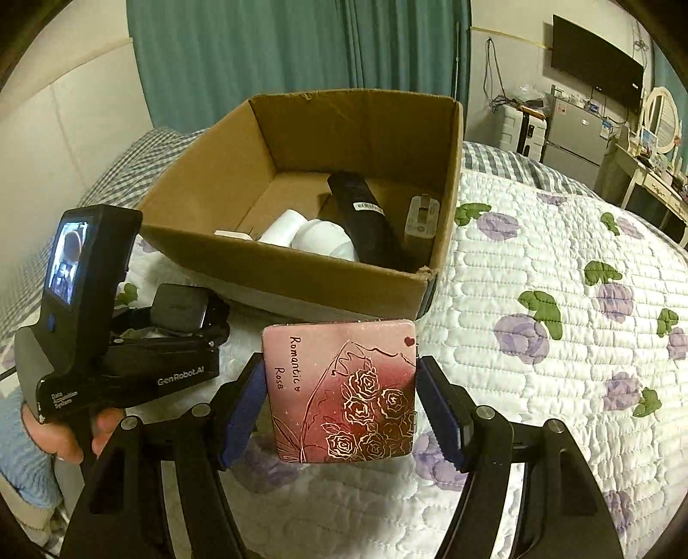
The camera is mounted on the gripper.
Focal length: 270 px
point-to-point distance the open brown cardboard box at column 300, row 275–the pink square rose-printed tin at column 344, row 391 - 57 mm
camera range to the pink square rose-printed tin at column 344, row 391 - 106 mm
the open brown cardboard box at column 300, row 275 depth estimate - 125 mm
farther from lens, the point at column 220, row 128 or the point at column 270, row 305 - The point at column 220, row 128
